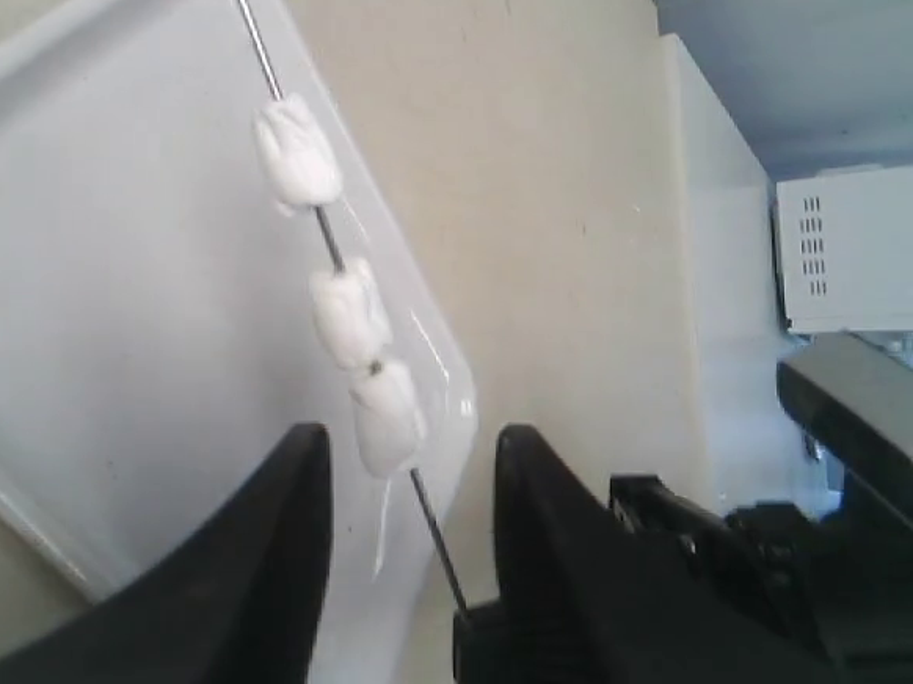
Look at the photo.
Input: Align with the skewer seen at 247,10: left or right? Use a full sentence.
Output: Horizontally, the skewer seen at 247,10 is offset from the gripper to the left.
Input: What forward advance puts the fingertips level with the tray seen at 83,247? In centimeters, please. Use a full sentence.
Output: The remaining forward travel before the fingers are even with the tray seen at 83,247 is 10.7 cm.
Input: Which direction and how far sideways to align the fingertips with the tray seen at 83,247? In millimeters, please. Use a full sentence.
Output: The lateral shift required before the jaws line up with the tray seen at 83,247 is 93 mm to the left.
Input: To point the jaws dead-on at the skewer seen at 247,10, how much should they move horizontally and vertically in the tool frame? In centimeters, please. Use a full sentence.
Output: The alignment correction needed for the skewer seen at 247,10 in the tool frame is 6.0 cm to the left and 6.2 cm up.
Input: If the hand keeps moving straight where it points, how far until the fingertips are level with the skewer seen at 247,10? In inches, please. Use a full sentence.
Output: The along-axis distance from the fingertips to the skewer seen at 247,10 works out to 7.7 in.
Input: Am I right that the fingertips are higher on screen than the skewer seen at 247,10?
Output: No.
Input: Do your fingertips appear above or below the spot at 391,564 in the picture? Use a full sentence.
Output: The fingertips appear above the spot at 391,564 in the picture.
